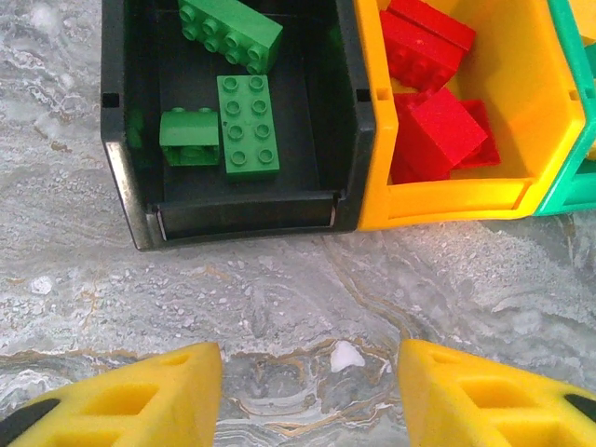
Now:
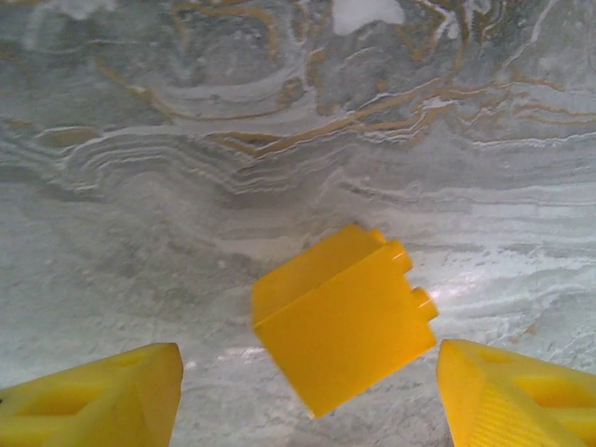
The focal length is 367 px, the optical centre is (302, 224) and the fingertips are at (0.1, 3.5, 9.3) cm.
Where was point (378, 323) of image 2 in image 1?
out of view
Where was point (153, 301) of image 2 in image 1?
out of view
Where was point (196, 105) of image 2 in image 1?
[261, 408]
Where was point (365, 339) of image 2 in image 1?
out of view
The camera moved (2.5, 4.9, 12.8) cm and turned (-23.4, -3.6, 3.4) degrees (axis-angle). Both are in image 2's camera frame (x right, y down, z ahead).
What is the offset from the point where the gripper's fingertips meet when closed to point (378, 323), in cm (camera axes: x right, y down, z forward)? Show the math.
In image 1: out of view, so can't triangulate
Depth ≈ 9.2 cm
Right of the camera = (x - centre x) × depth / focal length = (378 - 302) × 9.2 / 367 = 1.9 cm
Down from the camera = (y - centre y) × depth / focal length = (323 - 224) × 9.2 / 367 = 2.5 cm
From the fingertips = (right, down, depth) - fingertips = (1.9, 2.5, 9.2) - (0.1, 3.5, 9.3) = (1.8, -1.0, -0.1) cm
Would closing now pinch that exact spot? yes
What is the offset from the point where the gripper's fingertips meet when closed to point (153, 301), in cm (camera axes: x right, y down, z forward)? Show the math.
In image 1: out of view, so can't triangulate
Depth ≈ 11.5 cm
Right of the camera = (x - centre x) × depth / focal length = (153 - 302) × 11.5 / 367 = -4.7 cm
Down from the camera = (y - centre y) × depth / focal length = (301 - 224) × 11.5 / 367 = 2.4 cm
From the fingertips = (right, down, depth) - fingertips = (-4.7, 2.4, 11.5) - (0.1, 3.5, 9.3) = (-4.8, -1.1, 2.2) cm
Would closing now pinch that exact spot? no
